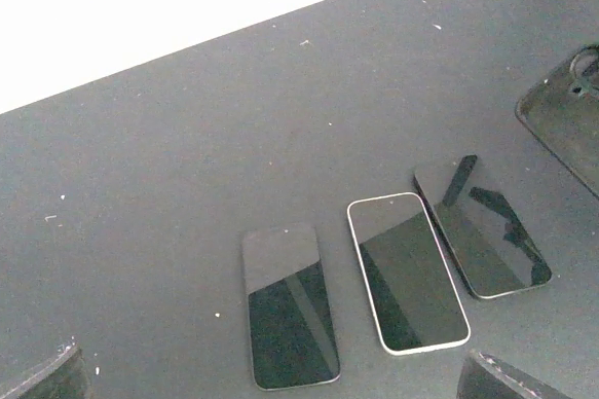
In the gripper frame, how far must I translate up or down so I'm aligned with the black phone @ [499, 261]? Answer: Down by 9.8 cm
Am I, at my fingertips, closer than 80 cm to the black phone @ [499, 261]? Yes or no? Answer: Yes
